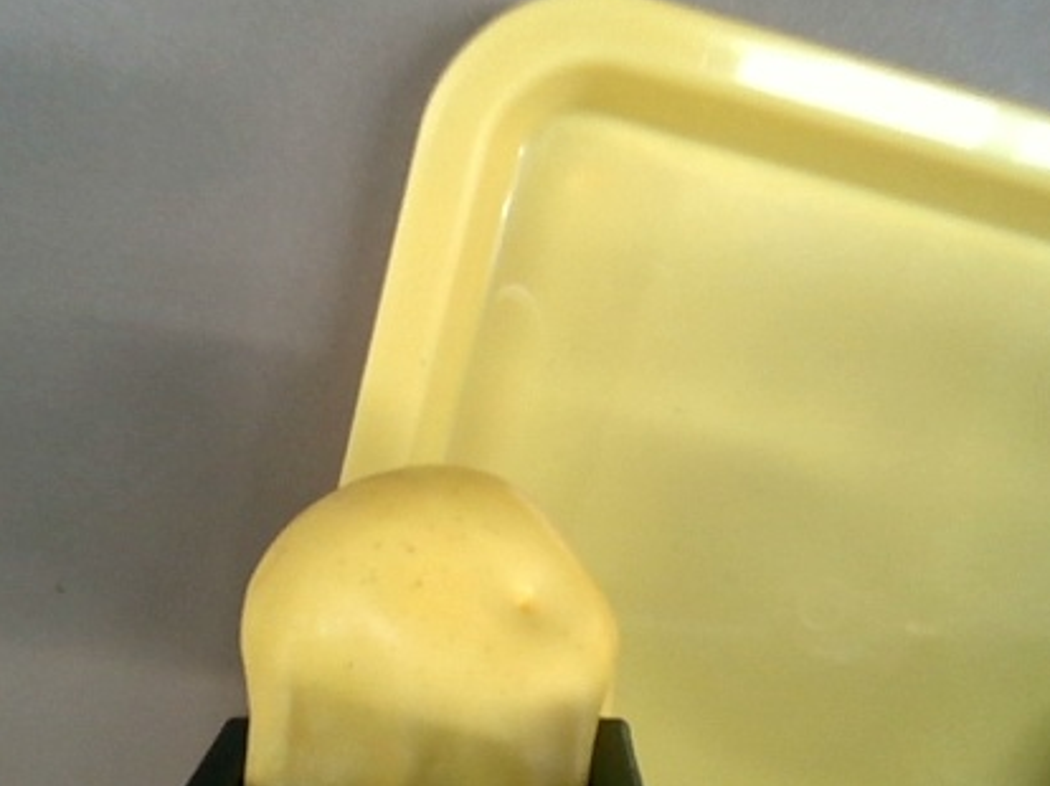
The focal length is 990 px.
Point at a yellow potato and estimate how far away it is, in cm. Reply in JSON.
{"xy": [424, 632], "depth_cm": 12.6}
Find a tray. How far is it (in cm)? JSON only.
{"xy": [888, 373], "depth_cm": 25.1}
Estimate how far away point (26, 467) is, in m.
0.261
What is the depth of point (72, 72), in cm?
22.9
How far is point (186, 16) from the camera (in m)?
0.224
